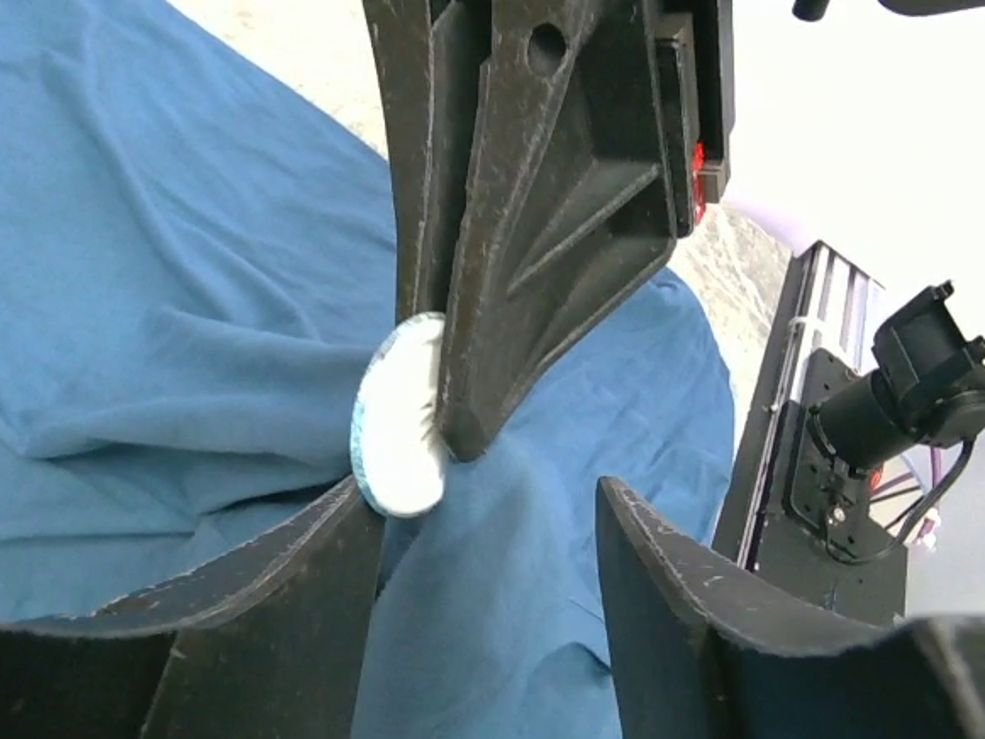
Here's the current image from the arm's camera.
For alignment with the cloth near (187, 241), the direction of travel is left.
Depth-wise, along the approach, the cloth lies in front of the fingers by 0.22 meters.
